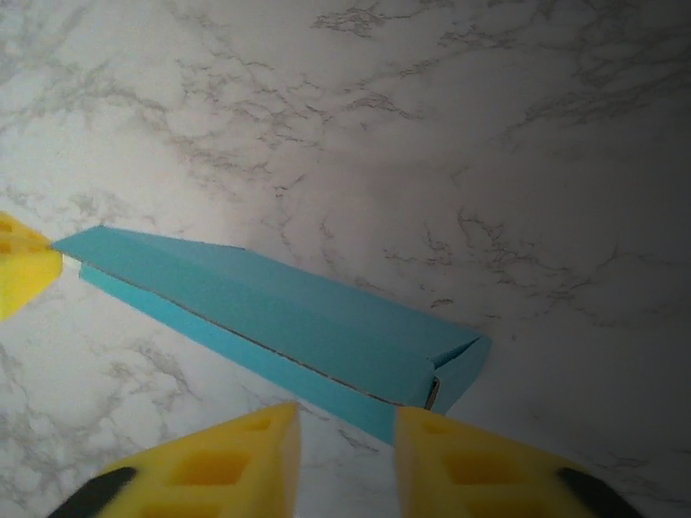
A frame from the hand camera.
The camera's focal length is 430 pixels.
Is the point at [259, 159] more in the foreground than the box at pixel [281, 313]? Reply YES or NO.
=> NO.
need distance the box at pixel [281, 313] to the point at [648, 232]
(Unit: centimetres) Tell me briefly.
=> The distance is about 21.2 cm.
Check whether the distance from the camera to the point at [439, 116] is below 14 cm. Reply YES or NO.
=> NO.
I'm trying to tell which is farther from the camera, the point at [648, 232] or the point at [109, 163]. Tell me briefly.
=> The point at [109, 163] is the more distant one.
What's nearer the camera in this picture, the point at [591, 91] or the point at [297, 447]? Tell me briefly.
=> It's the point at [297, 447].
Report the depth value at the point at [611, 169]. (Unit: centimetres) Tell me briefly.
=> 25.3 cm or so.
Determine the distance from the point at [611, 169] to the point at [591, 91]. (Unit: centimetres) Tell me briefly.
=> I'd say 5.4 cm.
